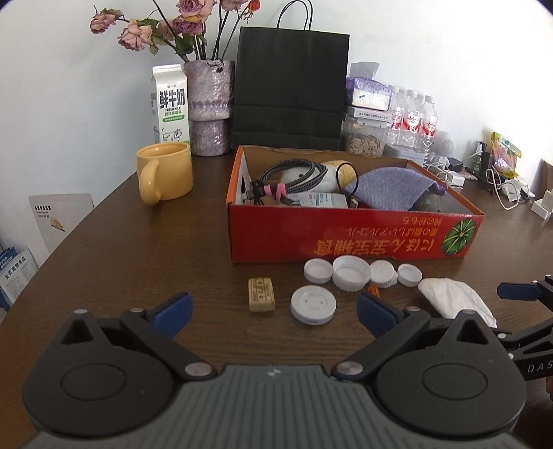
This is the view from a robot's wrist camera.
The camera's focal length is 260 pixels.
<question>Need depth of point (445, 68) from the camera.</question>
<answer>55.0cm.</answer>
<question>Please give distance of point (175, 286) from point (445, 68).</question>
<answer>89.9cm.</answer>
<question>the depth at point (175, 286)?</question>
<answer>23.9cm.</answer>
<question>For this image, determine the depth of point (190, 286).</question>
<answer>24.1cm.</answer>
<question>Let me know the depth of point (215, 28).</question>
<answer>51.0cm.</answer>
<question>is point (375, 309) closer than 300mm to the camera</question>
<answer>Yes.</answer>
